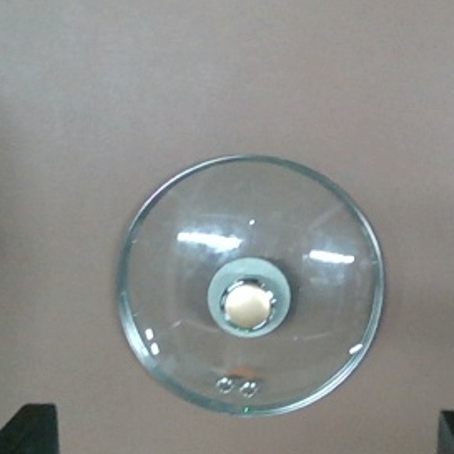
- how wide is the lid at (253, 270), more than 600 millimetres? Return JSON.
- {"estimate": false}
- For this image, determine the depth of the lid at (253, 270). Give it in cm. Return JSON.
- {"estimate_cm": 57.1}
